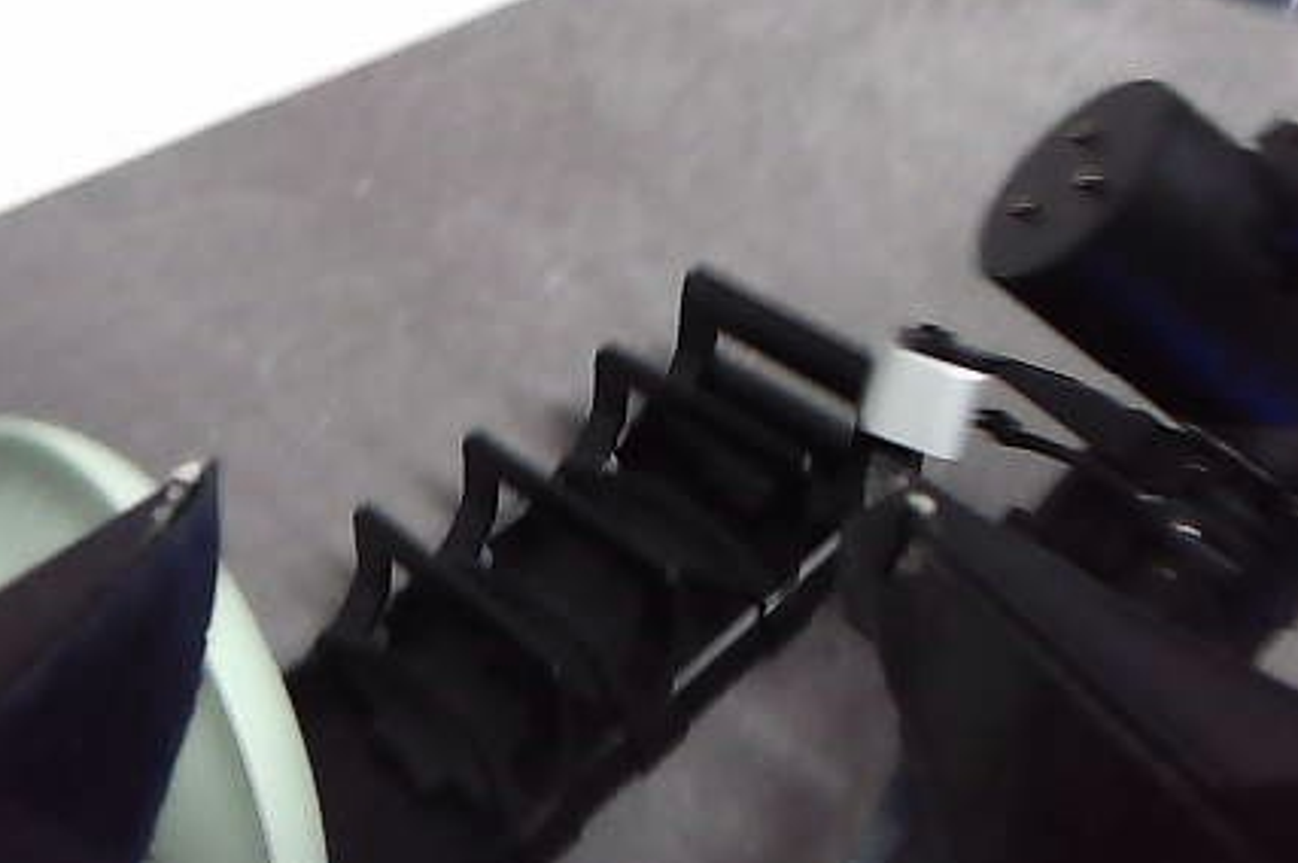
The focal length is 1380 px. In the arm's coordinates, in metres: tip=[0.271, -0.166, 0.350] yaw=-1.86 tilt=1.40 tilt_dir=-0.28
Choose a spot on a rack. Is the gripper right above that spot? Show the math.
Rack: at (597, 563)
Going straight down, the gripper lands: below the picture
Offset right in the picture: about 0.004 m
Offset up in the picture: about 0.270 m
Picture right, in the arm's axes = (cos(yaw), sin(yaw)) = (cos(-1.86), sin(-1.86)) = (-0.285, -0.958)
Picture up, in the arm's axes = (-sin(yaw), cos(yaw)) = (0.958, -0.285)
Move = offset right * picture right + offset up * picture up = 0.004 * (-0.285, -0.958) + 0.270 * (0.958, -0.285) = (0.258, -0.081) m
Goal = tip + move = (0.271, -0.166) + (0.258, -0.081) = (0.529, -0.247) m
Length of the move = sqrt(0.258^2 + (-0.081)^2) = 0.270 m
Lined up (within 0.02 m)? 0.270 >= 0.02, so no
